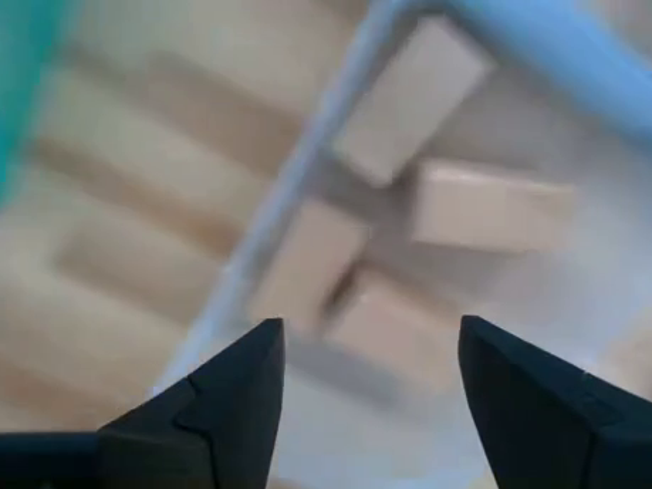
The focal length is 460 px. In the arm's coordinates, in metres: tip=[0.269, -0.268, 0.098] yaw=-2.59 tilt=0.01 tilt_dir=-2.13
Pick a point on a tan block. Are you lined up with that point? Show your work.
Tan block: pixel (326, 236)
Where the gripper would land: (355, 223)
Offset right in the picture: about -0.013 m
Offset up in the picture: about -0.005 m
Picture right, in the arm's axes = (cos(yaw), sin(yaw)) = (cos(-2.59), sin(-2.59)) = (-0.852, -0.524)
Picture up, in the arm's axes = (-sin(yaw), cos(yaw)) = (0.524, -0.852)
Move = offset right * picture right + offset up * picture up = -0.013 * (-0.852, -0.524) + (-0.005) * (0.524, -0.852) = (0.008, 0.011) m
Goal = tip + move = (0.269, -0.268) + (0.008, 0.011) = (0.277, -0.257) m
Length of the move = sqrt(0.008^2 + 0.011^2) = 0.014 m
Lined up (within 0.02 m)? 0.014 < 0.02, so yes
